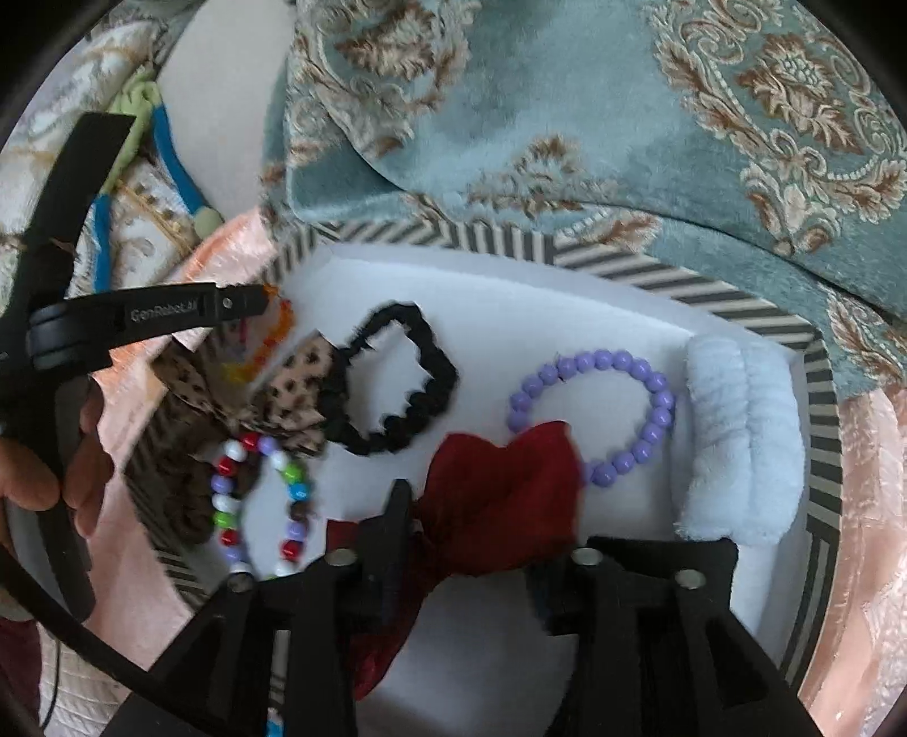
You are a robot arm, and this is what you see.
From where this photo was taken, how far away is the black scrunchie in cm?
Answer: 15.1 centimeters
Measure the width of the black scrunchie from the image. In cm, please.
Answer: 6.7 centimeters
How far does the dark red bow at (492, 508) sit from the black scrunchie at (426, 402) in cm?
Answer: 6.3 centimeters
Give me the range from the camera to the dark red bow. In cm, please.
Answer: 10.1 centimeters
